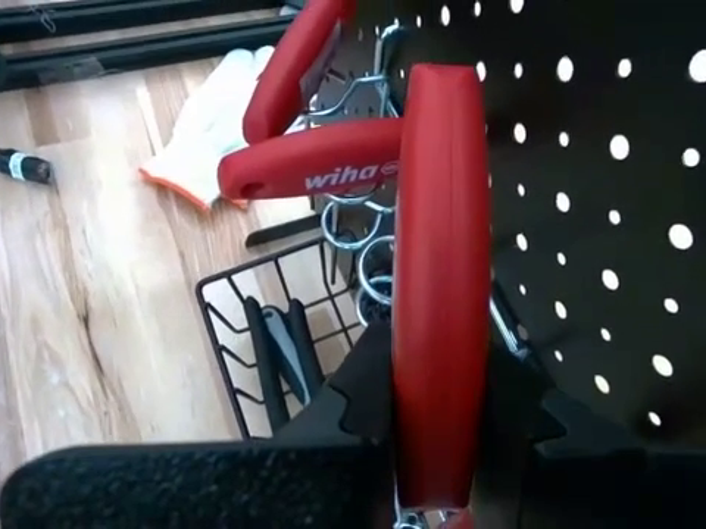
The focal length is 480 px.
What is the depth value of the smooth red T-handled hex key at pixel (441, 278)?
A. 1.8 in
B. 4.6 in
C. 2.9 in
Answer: C
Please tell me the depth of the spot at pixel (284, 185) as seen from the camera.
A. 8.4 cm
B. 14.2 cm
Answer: B
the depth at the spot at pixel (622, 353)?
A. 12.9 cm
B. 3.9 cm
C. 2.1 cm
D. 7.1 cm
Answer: A
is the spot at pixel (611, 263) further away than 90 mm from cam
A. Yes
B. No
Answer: A
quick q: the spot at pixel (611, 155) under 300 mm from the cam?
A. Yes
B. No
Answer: A
